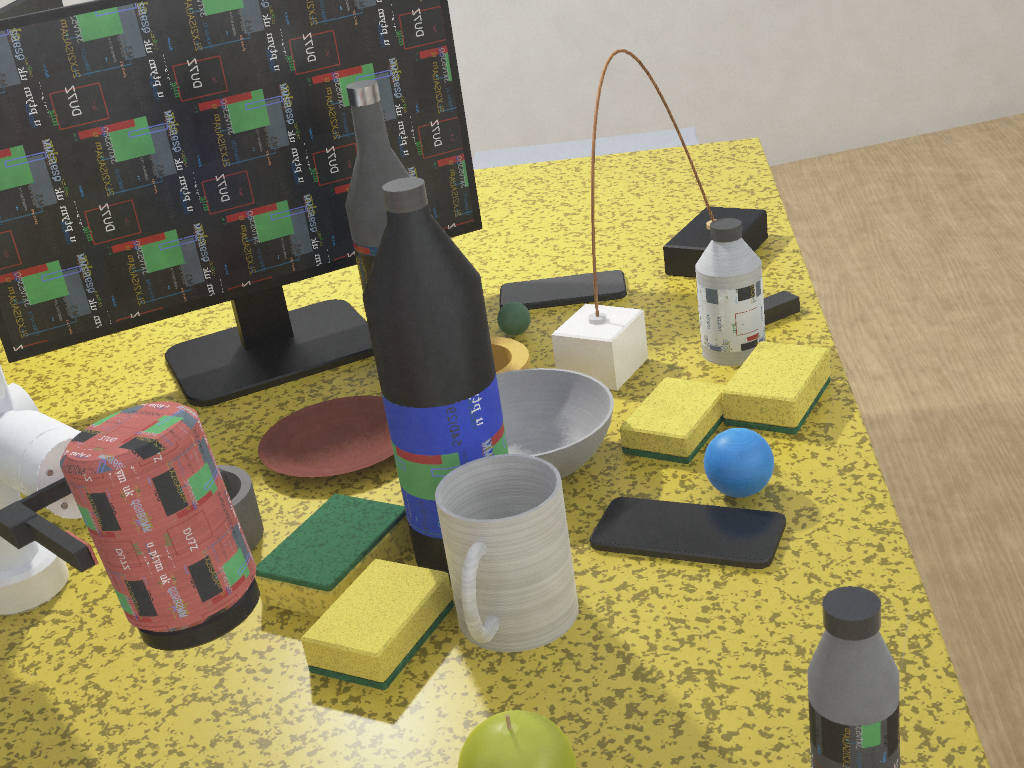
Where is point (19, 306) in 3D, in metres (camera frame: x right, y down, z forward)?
(-0.497, -0.078, 1.333)

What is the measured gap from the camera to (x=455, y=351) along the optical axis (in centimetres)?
94.9

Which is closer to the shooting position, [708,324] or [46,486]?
[46,486]

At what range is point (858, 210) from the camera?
3462mm

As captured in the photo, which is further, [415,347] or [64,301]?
[64,301]

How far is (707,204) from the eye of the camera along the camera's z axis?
151.6 centimetres

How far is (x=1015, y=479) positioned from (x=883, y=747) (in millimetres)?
1682

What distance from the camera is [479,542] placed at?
0.91 meters

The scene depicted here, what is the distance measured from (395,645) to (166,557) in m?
0.20

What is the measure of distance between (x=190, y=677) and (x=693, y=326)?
0.66 m

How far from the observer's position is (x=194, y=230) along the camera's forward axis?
137.8 cm

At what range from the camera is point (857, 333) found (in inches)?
111.49

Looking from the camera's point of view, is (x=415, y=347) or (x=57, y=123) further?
(x=57, y=123)

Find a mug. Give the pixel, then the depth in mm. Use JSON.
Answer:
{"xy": [508, 551], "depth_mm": 908}

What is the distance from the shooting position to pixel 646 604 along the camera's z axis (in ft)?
3.20

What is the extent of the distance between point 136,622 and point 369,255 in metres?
0.56

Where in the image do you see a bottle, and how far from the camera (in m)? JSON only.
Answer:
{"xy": [853, 686], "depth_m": 0.698}

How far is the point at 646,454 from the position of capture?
1.16m

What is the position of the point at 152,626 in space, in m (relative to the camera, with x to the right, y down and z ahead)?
(-0.223, 0.150, 0.819)
